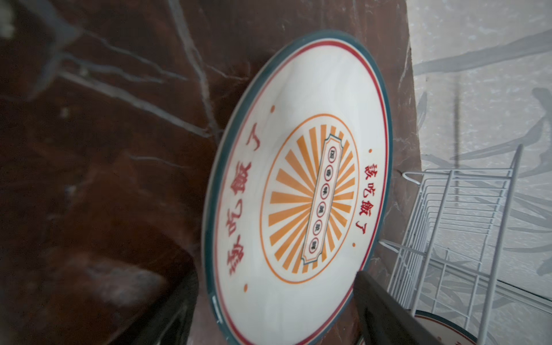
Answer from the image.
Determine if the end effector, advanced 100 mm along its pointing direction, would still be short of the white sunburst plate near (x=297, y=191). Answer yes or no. no
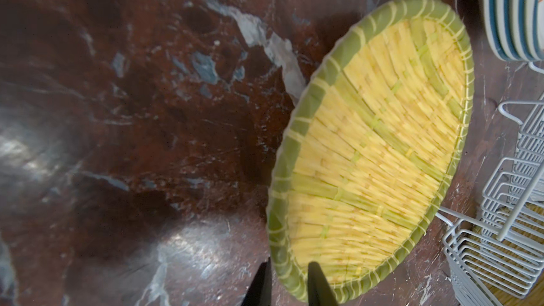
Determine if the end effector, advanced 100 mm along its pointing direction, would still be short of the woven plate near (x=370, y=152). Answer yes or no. no
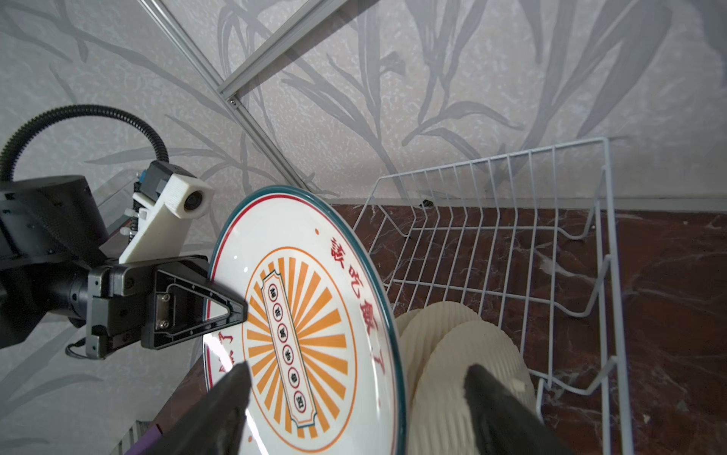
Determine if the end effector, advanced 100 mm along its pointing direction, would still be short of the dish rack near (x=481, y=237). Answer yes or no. yes
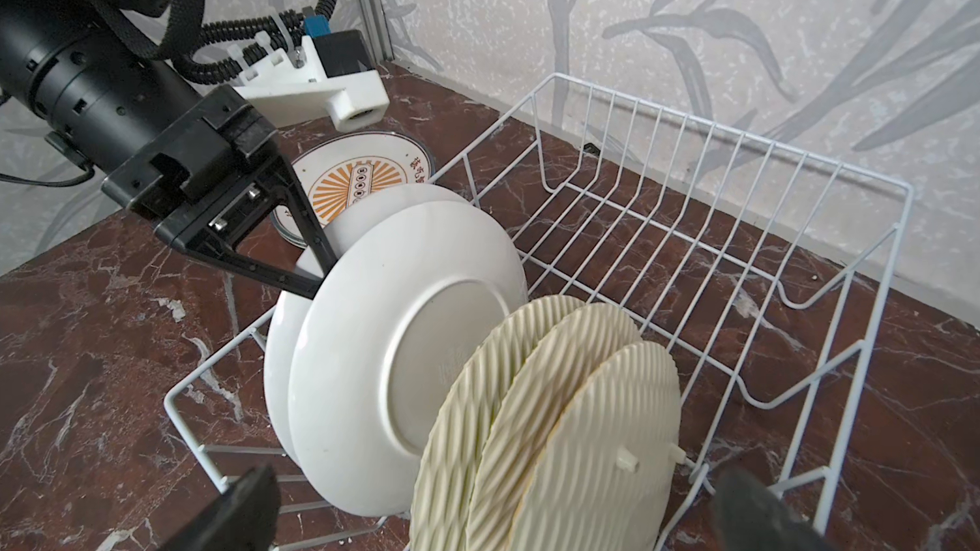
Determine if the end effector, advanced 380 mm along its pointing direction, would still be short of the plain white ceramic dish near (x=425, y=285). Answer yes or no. no
